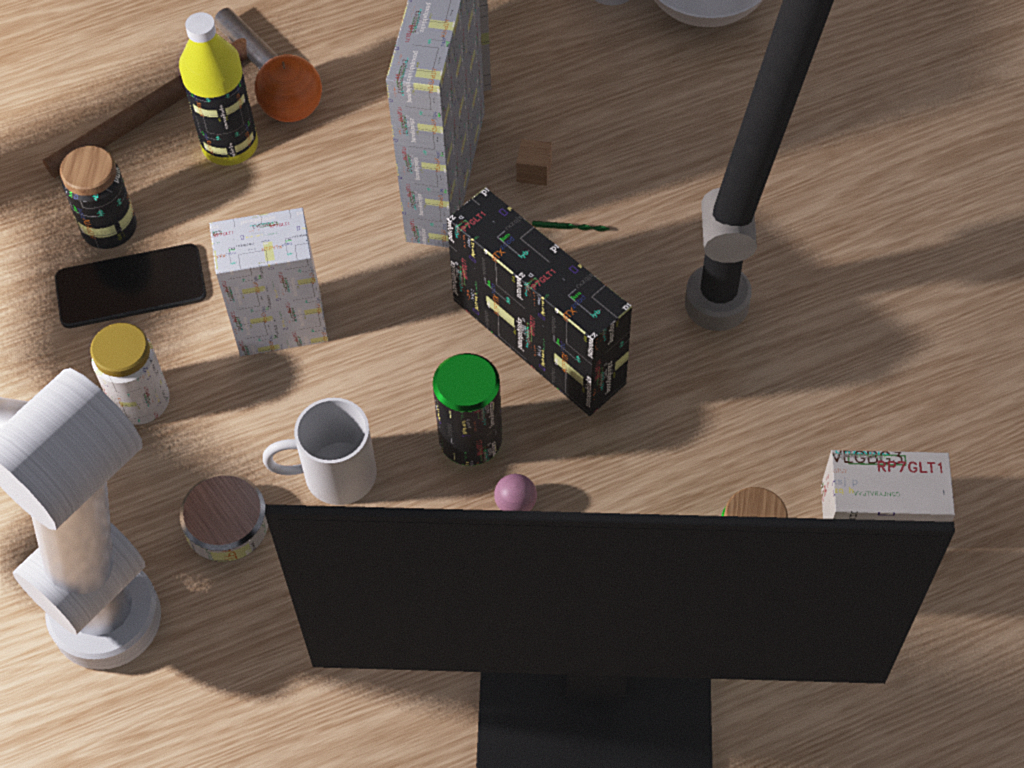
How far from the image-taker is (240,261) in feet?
5.789

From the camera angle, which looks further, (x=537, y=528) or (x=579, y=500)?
(x=579, y=500)

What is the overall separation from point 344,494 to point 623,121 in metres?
0.571

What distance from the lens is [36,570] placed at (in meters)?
1.601

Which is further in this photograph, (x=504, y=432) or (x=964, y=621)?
(x=504, y=432)

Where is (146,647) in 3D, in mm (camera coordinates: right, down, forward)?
(-355, 256, 1726)

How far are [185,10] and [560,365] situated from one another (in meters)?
0.697

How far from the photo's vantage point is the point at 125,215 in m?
1.938

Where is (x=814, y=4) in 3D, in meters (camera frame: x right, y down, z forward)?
(0.252, -0.316, 1.480)

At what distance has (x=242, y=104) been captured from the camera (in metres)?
1.958

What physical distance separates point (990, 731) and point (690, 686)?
11.18 inches

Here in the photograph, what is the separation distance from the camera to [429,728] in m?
1.686

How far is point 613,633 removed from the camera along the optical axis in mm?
1511

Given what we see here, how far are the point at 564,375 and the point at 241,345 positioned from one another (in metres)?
0.344

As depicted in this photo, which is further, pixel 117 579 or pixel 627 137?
pixel 627 137

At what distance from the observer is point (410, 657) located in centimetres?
157.7

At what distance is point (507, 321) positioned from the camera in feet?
6.073

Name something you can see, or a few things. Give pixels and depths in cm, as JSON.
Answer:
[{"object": "box", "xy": [435, 112], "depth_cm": 175.8}]
